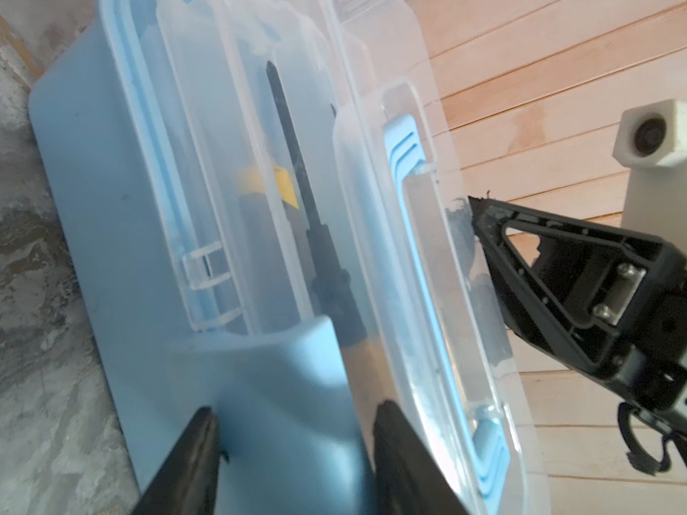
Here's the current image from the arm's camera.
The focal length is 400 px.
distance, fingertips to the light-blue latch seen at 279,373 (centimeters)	1.7
